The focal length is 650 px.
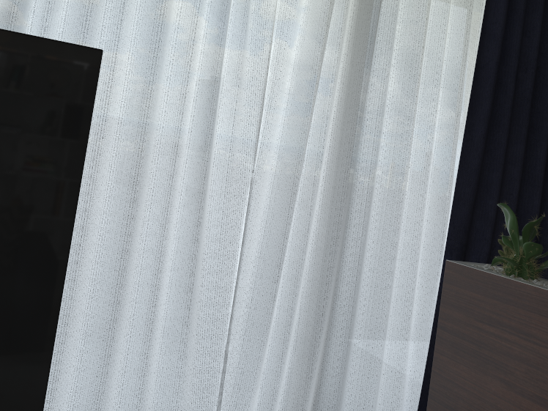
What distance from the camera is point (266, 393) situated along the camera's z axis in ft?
8.52

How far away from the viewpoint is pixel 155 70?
2.22 m

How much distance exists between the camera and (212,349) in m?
2.48

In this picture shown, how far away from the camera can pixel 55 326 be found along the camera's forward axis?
0.94m

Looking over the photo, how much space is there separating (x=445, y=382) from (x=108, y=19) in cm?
159

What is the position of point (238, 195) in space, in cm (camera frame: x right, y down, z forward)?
(-13, -4, 245)

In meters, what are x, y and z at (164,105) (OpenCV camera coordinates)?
(-0.40, -0.36, 2.33)

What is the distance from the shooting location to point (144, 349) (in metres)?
2.36

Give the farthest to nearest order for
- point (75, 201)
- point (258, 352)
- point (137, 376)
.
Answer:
point (258, 352)
point (137, 376)
point (75, 201)

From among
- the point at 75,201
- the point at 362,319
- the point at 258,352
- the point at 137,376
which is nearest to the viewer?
the point at 75,201

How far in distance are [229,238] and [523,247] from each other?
108 cm

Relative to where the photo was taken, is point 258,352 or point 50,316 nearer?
point 50,316

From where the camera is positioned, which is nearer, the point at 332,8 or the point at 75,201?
the point at 75,201

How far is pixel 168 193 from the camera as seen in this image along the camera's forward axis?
7.63 feet

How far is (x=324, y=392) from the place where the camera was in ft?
8.87

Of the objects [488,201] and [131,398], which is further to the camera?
[488,201]

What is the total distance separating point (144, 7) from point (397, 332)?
5.51 ft

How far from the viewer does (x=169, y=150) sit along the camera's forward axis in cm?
232

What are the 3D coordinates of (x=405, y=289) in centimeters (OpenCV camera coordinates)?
(56, 35, 281)

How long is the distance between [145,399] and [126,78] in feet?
3.73

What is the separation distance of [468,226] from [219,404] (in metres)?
1.26

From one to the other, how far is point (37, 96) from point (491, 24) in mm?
2371

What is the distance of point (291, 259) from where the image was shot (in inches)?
102
